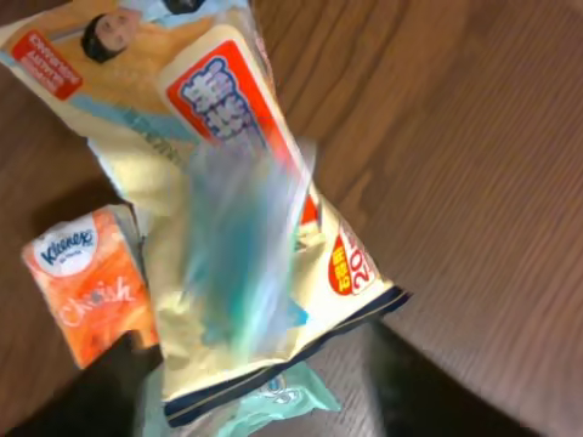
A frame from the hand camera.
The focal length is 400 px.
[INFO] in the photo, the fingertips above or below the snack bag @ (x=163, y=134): below
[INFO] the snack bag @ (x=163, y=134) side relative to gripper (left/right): left
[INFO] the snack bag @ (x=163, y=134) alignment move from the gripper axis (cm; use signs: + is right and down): (-3.9, -2.9)
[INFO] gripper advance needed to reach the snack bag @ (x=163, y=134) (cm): 11.6
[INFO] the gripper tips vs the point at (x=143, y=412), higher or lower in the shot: higher
